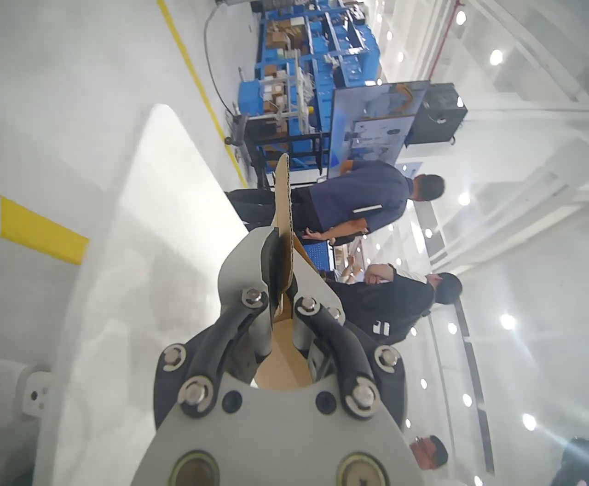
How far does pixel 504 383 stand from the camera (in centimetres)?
353.5

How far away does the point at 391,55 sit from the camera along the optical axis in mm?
4824

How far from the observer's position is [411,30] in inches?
165.25

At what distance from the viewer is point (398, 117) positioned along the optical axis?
2053 mm

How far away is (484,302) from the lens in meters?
4.027

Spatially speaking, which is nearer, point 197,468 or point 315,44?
point 197,468

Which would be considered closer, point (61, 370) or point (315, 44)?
point (61, 370)

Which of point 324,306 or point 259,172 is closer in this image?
point 324,306

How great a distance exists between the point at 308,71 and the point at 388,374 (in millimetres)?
4829

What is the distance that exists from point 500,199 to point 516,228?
52.1 cm

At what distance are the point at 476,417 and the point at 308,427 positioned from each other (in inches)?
246.92

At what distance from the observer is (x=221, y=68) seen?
2115 millimetres

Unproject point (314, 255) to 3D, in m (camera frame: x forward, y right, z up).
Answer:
(3.880, 0.577, -0.152)

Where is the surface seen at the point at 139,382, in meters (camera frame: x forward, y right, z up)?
(0.151, -0.102, -0.097)

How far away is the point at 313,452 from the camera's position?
0.048m

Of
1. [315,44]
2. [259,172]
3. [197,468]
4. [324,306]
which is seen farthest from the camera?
[315,44]

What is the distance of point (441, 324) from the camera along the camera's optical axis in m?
4.791

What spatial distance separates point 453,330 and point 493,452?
7.471 ft

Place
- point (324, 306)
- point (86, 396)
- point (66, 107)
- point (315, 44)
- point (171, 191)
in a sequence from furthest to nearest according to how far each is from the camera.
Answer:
point (315, 44) > point (66, 107) > point (171, 191) > point (86, 396) > point (324, 306)

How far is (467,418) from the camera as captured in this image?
4.048 m

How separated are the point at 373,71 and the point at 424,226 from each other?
10.515ft

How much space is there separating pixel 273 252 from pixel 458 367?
20.443 feet

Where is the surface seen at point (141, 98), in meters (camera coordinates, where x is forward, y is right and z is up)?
(1.013, -0.673, 0.717)
